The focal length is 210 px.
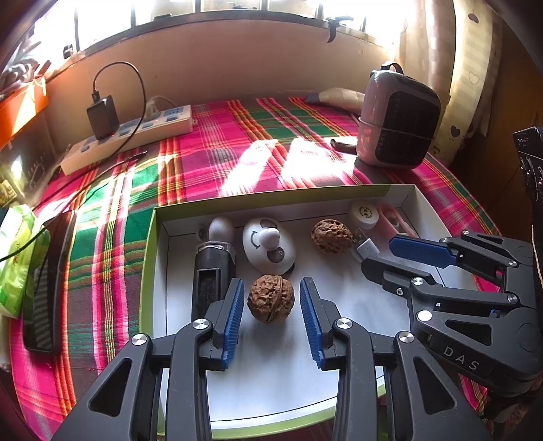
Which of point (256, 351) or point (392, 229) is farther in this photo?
point (392, 229)

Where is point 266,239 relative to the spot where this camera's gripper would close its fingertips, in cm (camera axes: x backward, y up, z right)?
(-0.6, 2.9, -0.3)

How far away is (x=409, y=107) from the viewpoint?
0.559 ft

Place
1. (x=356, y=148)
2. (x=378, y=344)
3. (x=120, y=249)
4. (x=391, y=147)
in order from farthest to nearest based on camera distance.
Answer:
(x=356, y=148)
(x=391, y=147)
(x=120, y=249)
(x=378, y=344)

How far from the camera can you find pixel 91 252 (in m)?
0.144

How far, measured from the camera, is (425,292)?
8.4 cm

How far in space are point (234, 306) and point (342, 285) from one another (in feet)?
0.285

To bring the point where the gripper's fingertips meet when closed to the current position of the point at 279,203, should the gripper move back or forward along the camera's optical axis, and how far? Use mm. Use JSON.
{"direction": "forward", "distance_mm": 28}

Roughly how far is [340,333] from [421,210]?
17.0 centimetres

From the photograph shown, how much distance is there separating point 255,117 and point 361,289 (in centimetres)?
31.4

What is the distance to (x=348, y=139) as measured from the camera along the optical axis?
0.924 ft

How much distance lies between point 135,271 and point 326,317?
0.473 ft

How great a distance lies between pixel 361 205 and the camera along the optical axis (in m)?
0.170

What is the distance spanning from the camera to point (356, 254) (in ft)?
0.521

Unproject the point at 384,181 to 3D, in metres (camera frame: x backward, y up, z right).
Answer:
(-0.230, 0.061, 0.142)

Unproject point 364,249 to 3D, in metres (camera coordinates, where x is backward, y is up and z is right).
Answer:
(-0.151, -0.014, 0.073)

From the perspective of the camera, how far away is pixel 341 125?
330 millimetres

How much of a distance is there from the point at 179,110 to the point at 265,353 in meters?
0.353

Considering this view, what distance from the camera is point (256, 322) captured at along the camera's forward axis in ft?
0.411

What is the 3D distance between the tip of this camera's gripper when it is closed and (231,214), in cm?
6.1

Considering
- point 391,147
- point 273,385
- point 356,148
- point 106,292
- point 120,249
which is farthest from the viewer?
point 356,148

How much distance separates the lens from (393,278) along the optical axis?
0.363ft

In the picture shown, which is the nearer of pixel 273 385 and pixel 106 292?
pixel 273 385

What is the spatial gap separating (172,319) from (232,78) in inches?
18.10

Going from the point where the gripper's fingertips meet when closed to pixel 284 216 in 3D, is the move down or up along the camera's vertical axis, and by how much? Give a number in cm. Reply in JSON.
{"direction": "up", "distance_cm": 4.6}

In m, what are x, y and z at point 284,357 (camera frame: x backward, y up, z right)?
(-0.113, -0.078, 0.008)
